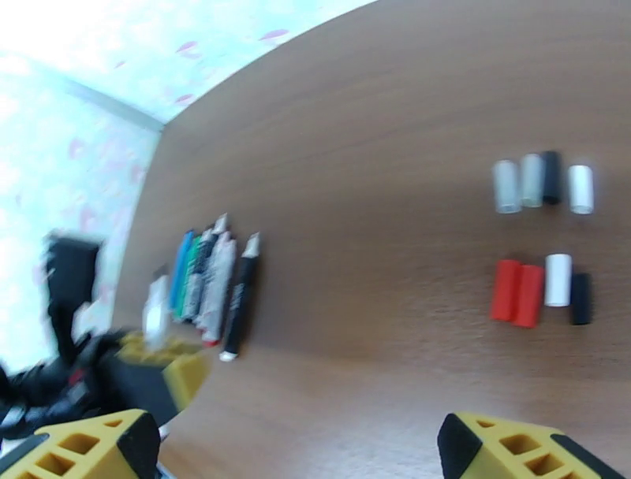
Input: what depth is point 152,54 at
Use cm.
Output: 53.8 cm
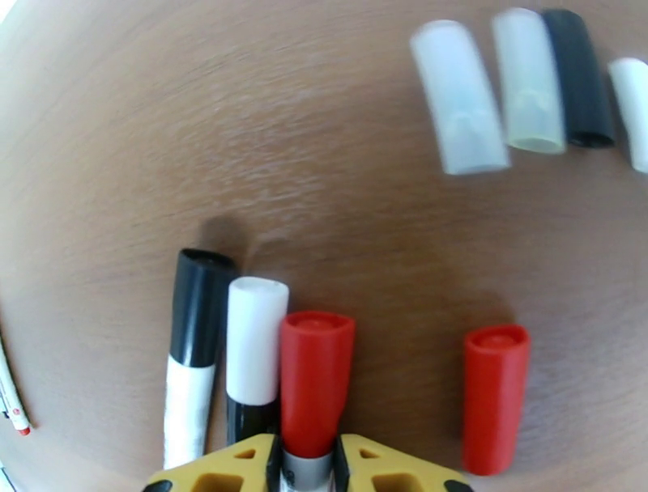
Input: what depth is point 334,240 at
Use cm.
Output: 8.6 cm
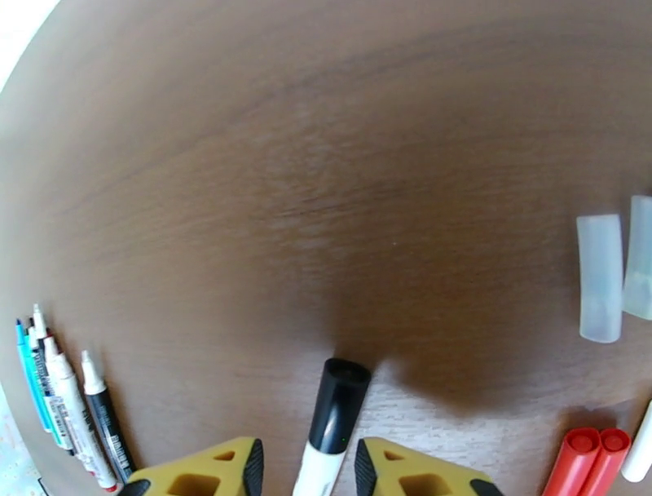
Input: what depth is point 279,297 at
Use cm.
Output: 12.0 cm
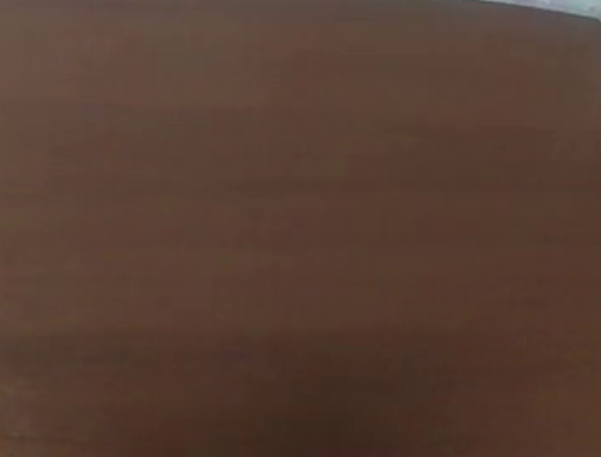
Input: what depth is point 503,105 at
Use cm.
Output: 38.7 cm
